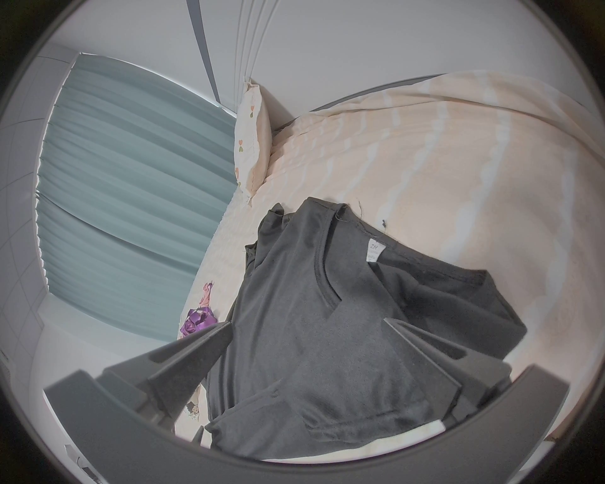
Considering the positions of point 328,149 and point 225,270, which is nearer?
point 328,149

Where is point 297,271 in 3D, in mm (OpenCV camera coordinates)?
(-6, 40, 223)

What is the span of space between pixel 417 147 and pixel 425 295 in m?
0.163

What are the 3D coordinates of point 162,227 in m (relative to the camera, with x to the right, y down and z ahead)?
(-1.365, -0.145, 1.293)

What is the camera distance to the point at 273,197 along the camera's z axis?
1.408 feet

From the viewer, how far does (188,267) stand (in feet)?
5.161

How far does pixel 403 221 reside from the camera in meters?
0.139

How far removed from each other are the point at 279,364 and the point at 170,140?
67.32 inches

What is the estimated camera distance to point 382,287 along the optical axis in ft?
0.410

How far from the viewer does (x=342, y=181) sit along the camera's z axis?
235 mm

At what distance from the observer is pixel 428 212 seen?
4.76 inches

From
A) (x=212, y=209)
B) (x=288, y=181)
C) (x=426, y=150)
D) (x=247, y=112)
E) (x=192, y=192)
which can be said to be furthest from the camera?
(x=212, y=209)

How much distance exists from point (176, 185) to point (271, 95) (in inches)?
51.32

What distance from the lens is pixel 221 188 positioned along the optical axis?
55.24 inches

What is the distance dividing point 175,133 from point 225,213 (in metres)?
0.907

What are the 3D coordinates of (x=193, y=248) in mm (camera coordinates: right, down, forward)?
(-1131, 62, 1519)

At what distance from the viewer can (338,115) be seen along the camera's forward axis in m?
0.315

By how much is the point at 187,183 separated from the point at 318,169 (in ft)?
4.833

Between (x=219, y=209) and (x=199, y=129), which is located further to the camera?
(x=219, y=209)

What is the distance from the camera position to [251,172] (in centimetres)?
52.6

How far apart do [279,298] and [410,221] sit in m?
0.198

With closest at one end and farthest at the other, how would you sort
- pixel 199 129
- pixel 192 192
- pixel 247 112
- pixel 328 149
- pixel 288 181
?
pixel 328 149 < pixel 288 181 < pixel 247 112 < pixel 199 129 < pixel 192 192

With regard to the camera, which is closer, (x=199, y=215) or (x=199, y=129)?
(x=199, y=129)
